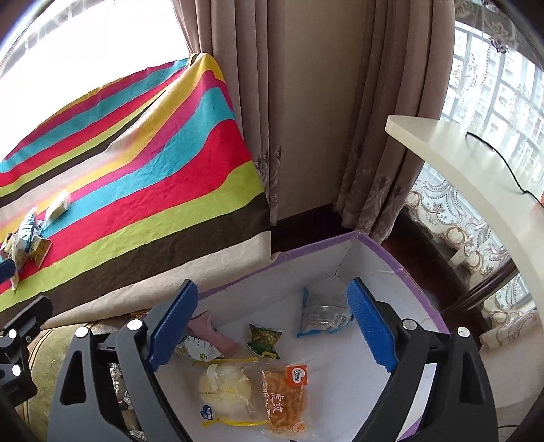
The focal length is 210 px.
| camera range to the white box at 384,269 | 9 inches. |
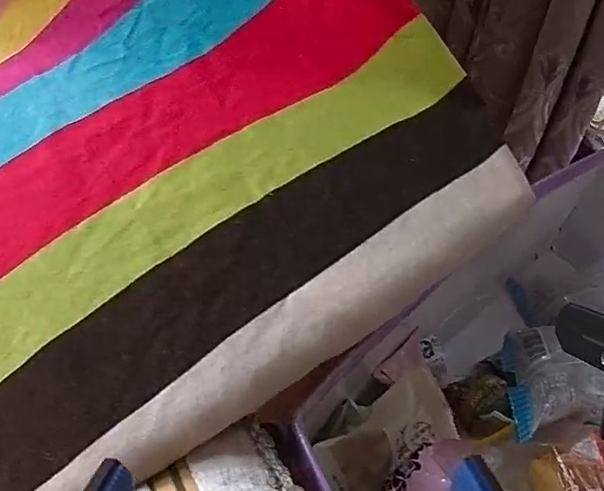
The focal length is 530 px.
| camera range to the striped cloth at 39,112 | 10 inches. |
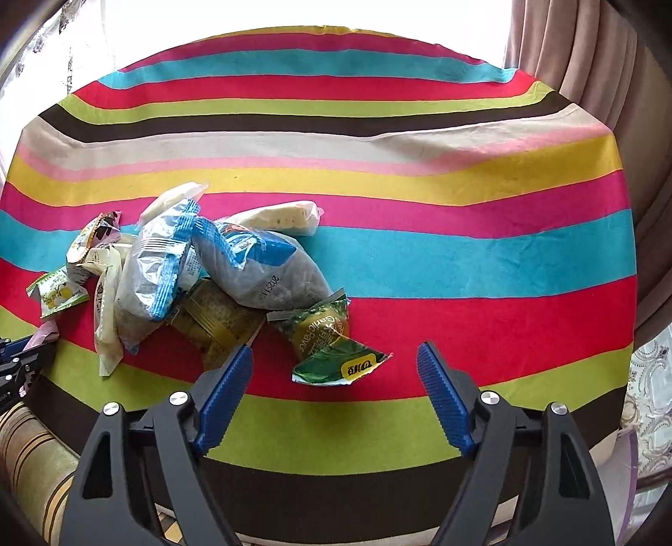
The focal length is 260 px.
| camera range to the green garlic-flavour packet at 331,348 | 5 inches. |
